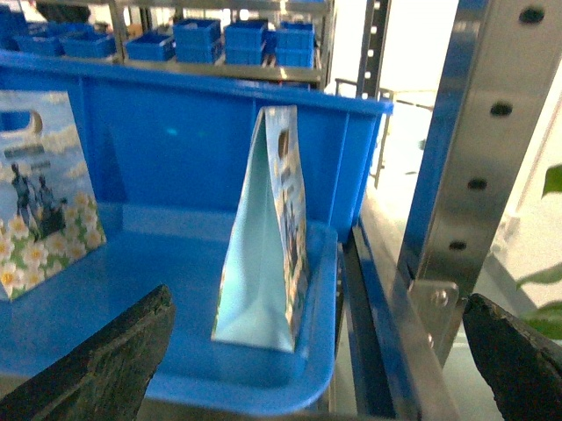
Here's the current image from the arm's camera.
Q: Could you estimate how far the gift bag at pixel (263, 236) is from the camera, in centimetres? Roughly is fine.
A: 25 cm
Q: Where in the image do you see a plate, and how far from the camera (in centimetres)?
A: This photo doesn't show any plate.
